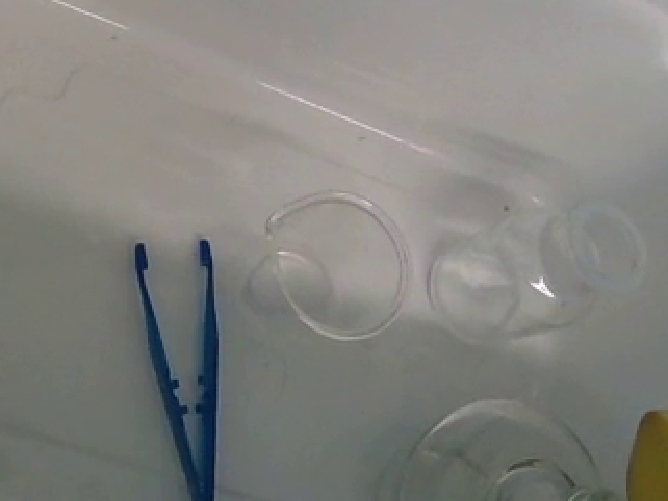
**Question:** What's the 3D distance point 496,69 to point 296,208, in cm? Number only.
**Answer:** 9.6

**Question:** Looking at this photo, what's the depth of point 383,339, in cm? Number only.
**Answer:** 33.2

**Question:** please estimate depth for point 496,69
Use cm. Number only.
**Answer:** 31.1

